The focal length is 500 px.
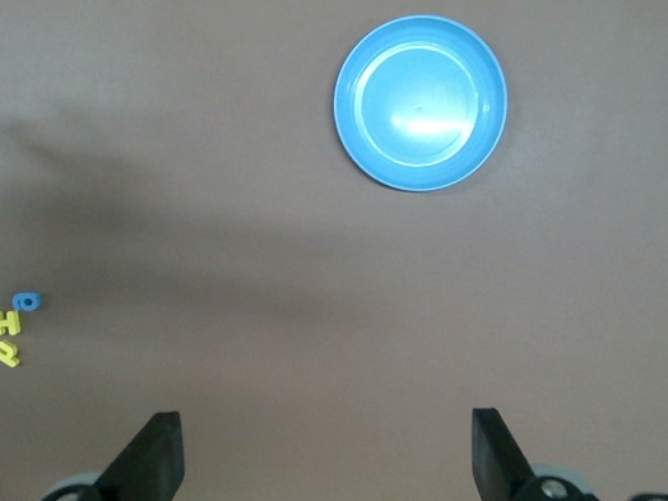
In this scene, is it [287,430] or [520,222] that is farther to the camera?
[287,430]

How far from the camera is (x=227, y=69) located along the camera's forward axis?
0.59 metres

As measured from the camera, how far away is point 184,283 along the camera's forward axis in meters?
0.64

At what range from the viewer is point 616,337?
59.0cm

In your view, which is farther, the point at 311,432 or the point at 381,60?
the point at 311,432

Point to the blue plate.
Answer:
(422,103)

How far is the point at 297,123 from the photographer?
59.4cm

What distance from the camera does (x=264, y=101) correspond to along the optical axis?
594 millimetres

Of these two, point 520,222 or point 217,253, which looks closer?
point 520,222

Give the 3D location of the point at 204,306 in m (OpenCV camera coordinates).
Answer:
(-0.164, 0.071, 0.638)

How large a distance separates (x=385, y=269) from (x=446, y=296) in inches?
3.25

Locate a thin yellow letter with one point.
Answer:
(5, 357)

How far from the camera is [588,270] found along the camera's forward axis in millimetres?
582

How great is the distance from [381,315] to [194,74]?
372 millimetres

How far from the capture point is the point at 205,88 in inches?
23.58

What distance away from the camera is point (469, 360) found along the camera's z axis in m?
0.61

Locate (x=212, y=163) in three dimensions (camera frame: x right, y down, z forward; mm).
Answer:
(-149, -107, 611)

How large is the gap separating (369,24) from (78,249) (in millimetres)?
458

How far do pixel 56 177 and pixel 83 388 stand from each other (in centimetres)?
27.7
